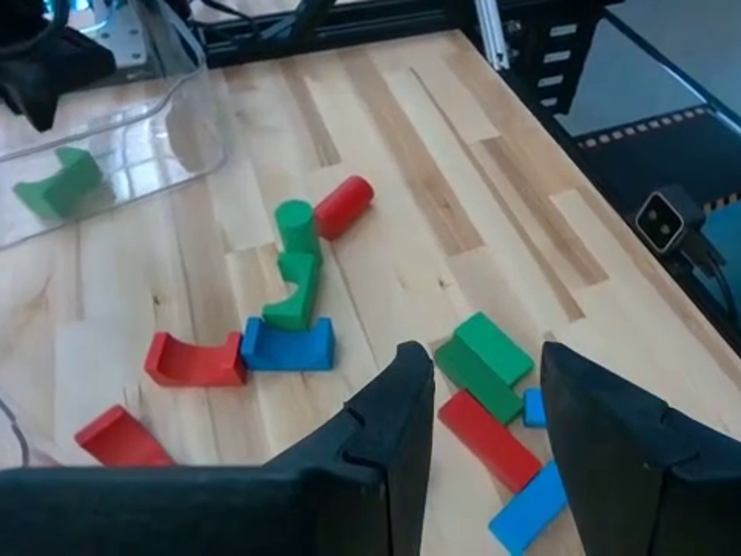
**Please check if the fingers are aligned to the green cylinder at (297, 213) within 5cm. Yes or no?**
no

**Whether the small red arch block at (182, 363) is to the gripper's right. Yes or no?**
no

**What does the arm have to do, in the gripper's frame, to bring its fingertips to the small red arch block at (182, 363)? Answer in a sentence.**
In gripper coordinates, the offset from the fingertips to the small red arch block at (182, 363) is 19.6cm to the left, 12.1cm down and 21.9cm forward.

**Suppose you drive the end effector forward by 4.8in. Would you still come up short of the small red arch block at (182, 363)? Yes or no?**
yes

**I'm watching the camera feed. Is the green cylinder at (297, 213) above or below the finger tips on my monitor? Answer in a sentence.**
The green cylinder at (297, 213) appears above the finger tips in the 2D image.

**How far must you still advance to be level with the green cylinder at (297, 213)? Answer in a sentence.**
The forward offset of the green cylinder at (297, 213) from the gripper's fingertips along the gripper's pointing direction is 28.5cm.

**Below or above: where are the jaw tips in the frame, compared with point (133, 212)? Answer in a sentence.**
In the frame, the jaw tips are below point (133, 212).

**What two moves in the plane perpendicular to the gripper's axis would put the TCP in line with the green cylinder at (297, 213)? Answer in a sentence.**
The in-plane displacement from the gripper axis to the green cylinder at (297, 213) amounts to 12.2cm to the left and 2.6cm down.

